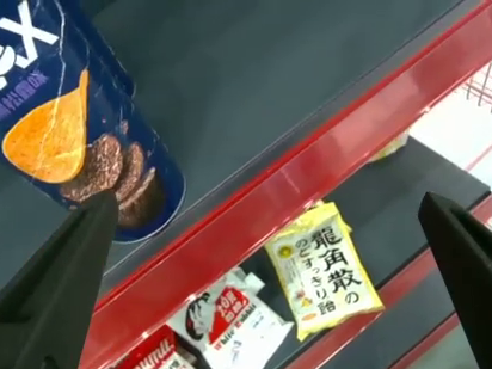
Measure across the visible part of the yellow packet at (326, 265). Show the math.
Real size ~ 12.7 cm
Endpoints: (280, 284), (357, 254)
Size in the image = sqrt((357 - 280)**2 + (284 - 254)**2) = 83 px
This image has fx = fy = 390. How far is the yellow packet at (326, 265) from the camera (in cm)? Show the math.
Distance = focal length * real size / size in the image = 390 * 12.7 / 83 = 59.7 cm
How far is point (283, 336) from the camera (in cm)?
59.5
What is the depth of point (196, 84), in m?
0.294
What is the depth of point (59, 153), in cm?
16.8
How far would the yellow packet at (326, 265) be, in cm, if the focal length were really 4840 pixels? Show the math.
Distance = focal length * real size / size in the image = 4840 * 12.7 / 83 = 740.6 cm
